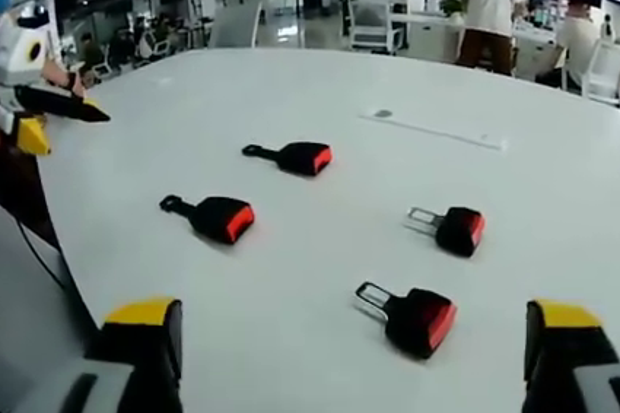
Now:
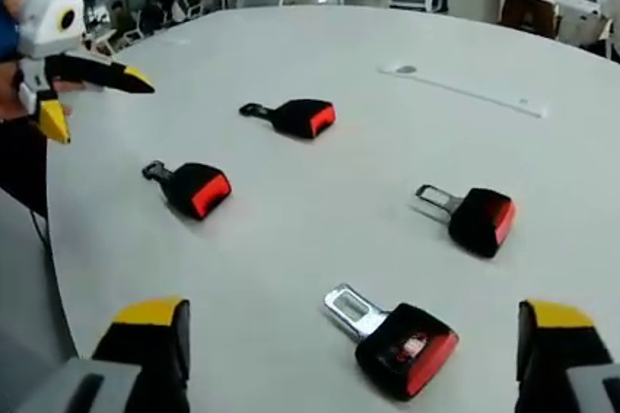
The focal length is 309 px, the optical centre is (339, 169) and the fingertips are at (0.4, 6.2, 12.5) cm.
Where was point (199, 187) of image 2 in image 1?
[230, 217]
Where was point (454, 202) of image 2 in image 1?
[438, 219]
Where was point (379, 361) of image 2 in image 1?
[403, 332]
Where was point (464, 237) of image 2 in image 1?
[448, 243]
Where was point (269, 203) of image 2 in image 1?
[288, 228]
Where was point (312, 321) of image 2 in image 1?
[343, 311]
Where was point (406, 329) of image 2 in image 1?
[419, 306]
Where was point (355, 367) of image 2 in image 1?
[384, 339]
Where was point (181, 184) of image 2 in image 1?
[209, 215]
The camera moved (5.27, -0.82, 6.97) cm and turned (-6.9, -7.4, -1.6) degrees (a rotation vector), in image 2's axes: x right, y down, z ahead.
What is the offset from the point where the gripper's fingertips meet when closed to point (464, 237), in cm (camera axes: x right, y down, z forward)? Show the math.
In image 1: (448, 243)
Lens distortion: small
Corrected for the turn = (448, 243) rotated by (6.9, 7.4, 1.6) degrees = (491, 211)
Shift in x = 491 - 464 = 27 px
Pixels from centre = 491 - 339 = 152 px
Depth = (focal length * move right - pixels from centre * move ahead) / shift = (309 * 5.27 - 152 * 6.97) / 27 = (1628.43 - 1059.44) / 27 = 568.99 / 27 = 21.1 cm
Right of the camera: about 9.3 cm
Down from the camera: about 5.0 cm
From the fingertips = (right, down, depth) - fingertips = (9.3, 5.0, 21.1) - (0.4, 6.2, 12.5) = (8.9, -1.2, 8.6) cm
Would the fingertips close on that exact spot? no
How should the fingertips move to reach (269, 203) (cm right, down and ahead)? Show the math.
In image 1: (288, 228)
Lens distortion: small
Corrected for the turn = (288, 228) rotated by (6.9, 7.4, 1.6) degrees = (328, 189)
Shift in x = 328 - 269 = 59 px
Pixels from centre = 328 - 339 = -11 px
Depth = (focal length * move right - pixels from centre * move ahead) / shift = (309 * 5.27 - (-11) * 6.97) / 59 = (1628.43 - (-76.67)) / 59 = 1705.1 / 59 = 28.9 cm
Right of the camera: about -6.8 cm
Down from the camera: about 3.3 cm
From the fingertips = (right, down, depth) - fingertips = (-6.8, 3.3, 28.9) - (0.4, 6.2, 12.5) = (-7.2, -2.9, 16.4) cm
Would the fingertips close on that exact spot? no
